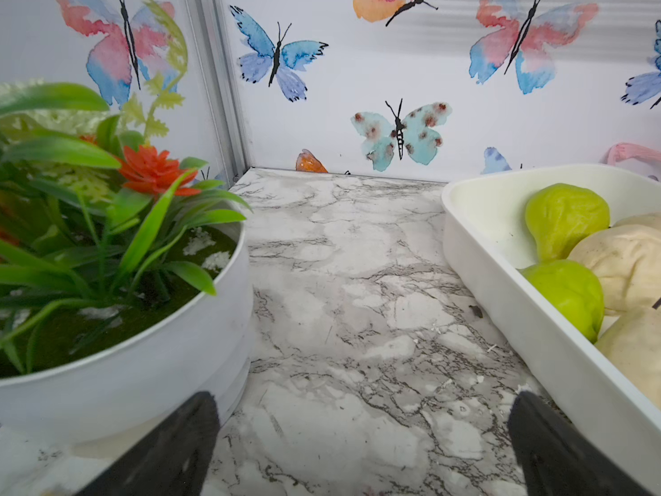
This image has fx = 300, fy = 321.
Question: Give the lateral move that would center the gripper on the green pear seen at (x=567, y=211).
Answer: Right by 7.8 inches.

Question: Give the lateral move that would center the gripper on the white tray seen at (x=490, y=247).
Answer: Right by 3.8 inches.

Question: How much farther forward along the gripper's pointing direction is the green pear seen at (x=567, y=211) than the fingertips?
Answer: 7.9 inches.

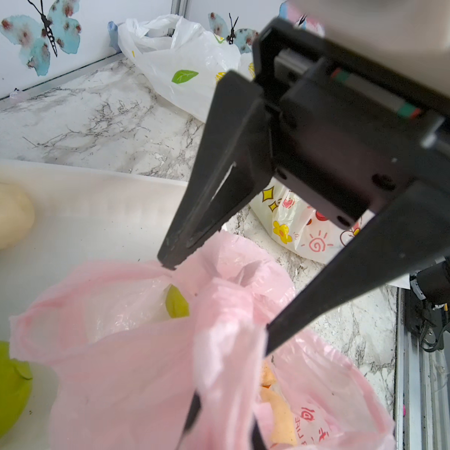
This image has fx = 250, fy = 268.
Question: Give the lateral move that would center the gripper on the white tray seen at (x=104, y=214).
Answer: Left by 5.9 inches.

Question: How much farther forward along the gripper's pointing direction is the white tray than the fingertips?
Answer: 9.9 inches.

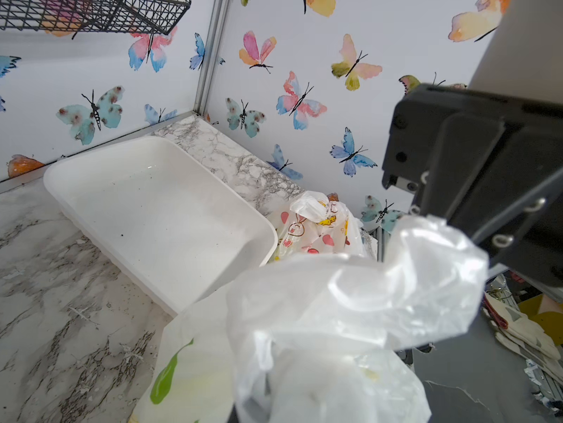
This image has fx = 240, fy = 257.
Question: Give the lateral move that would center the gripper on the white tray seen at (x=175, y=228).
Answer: Left by 6.7 inches.

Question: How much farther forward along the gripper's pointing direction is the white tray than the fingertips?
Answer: 13.7 inches.

